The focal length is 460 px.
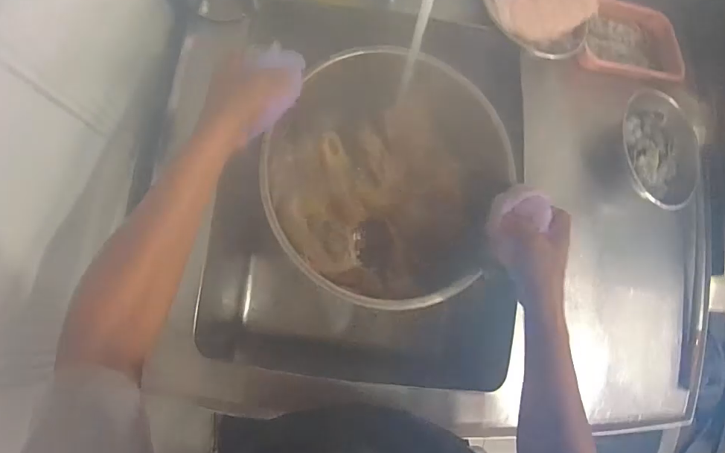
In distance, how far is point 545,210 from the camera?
1.644ft

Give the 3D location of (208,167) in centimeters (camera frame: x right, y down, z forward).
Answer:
(-13.8, -5.4, 39.5)

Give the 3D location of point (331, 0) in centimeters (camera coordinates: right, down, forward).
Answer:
(-3.6, -32.6, 60.7)

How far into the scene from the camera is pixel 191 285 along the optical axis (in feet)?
1.763

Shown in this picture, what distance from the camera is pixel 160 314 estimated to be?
0.359m

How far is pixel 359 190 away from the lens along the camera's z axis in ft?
2.153

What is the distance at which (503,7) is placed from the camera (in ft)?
1.822

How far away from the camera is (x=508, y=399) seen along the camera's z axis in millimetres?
556

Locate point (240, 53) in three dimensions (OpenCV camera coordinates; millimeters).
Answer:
(-128, -188, 459)

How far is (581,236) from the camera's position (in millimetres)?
626

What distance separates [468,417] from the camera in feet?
1.854

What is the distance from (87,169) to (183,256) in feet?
0.657

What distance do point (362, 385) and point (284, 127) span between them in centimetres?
36.6

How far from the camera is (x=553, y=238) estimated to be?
0.476 metres
